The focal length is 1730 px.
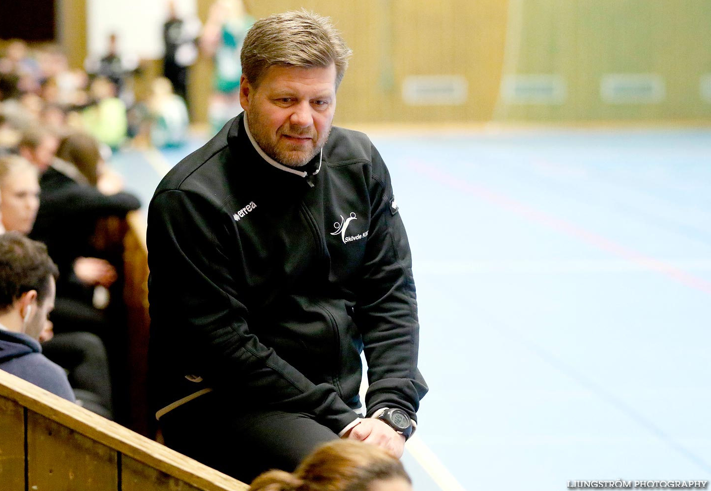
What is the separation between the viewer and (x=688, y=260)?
13.3m

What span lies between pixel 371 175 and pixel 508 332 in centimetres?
564

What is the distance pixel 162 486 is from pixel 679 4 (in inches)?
1242

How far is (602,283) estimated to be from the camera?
471 inches

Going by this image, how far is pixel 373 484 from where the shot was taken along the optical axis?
232 centimetres

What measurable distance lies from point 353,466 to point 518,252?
38.0 feet

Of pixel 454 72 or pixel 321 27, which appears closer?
pixel 321 27

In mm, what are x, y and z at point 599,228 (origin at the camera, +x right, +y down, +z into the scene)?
(2192, -153, 15522)

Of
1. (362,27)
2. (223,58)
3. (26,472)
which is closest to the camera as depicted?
(26,472)

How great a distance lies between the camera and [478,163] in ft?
75.7

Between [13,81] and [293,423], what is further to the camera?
[13,81]

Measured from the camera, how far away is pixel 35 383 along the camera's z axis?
3961 millimetres

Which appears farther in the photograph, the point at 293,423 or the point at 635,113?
the point at 635,113

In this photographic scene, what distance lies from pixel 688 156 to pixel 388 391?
20.4 m

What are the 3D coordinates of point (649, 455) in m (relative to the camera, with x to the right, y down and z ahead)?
(1.14, 0.82, 6.73)

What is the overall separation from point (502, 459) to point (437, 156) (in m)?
17.9

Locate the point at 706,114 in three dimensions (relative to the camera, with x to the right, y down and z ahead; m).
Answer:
(6.89, -2.58, 33.97)

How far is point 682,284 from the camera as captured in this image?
1193 cm

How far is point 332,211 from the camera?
4055mm

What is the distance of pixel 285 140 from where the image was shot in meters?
3.83

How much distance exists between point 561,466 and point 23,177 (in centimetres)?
232

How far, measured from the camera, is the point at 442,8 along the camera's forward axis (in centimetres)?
3241

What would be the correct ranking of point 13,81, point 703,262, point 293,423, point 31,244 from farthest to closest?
point 13,81 → point 703,262 → point 31,244 → point 293,423
